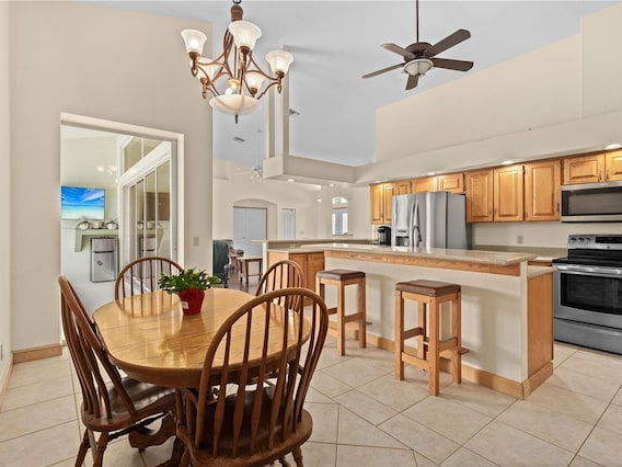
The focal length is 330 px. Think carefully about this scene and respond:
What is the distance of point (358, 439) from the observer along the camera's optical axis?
5.93ft

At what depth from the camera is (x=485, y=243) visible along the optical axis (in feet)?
15.2

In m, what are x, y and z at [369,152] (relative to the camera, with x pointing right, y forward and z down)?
(1.51, 8.55, -2.07)

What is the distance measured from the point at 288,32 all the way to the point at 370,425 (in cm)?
378

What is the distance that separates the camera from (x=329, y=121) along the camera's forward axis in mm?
6142

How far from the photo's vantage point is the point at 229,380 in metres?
1.10

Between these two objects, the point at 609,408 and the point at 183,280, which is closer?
the point at 183,280

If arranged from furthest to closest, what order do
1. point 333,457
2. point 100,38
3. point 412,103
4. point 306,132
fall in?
point 306,132 > point 412,103 > point 100,38 > point 333,457

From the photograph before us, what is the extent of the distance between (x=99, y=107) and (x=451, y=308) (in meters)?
3.57

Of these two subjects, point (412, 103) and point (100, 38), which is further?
point (412, 103)

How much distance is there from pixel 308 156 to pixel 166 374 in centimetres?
805

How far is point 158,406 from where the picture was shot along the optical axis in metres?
1.37

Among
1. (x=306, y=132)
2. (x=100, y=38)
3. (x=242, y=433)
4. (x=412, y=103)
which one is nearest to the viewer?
(x=242, y=433)

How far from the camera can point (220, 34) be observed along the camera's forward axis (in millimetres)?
3777

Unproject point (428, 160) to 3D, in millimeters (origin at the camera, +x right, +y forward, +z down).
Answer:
(1731, 4886, -1069)

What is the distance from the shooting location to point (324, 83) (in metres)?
4.79

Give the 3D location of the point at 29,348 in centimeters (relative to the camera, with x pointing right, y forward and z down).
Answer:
(-240, 286, 98)

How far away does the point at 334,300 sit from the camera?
12.2ft

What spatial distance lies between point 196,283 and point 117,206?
17.6 feet

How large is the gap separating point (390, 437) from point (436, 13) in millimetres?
3612

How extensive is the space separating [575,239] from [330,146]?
529 centimetres

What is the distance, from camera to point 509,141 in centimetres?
399

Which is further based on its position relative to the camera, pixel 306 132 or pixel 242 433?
pixel 306 132
